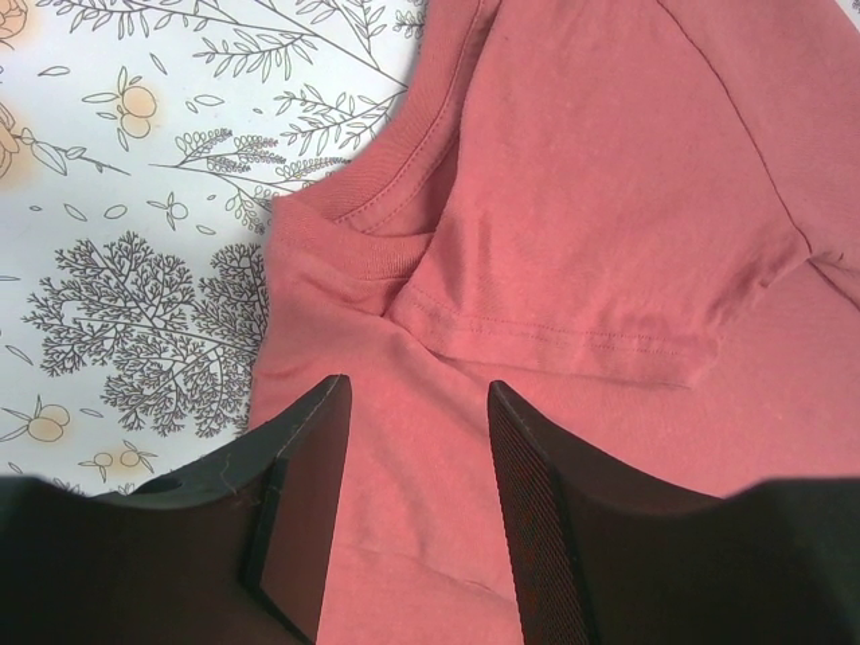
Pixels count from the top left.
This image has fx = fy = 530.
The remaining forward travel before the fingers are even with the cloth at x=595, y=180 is 11.7 centimetres.
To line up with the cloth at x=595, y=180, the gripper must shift right.
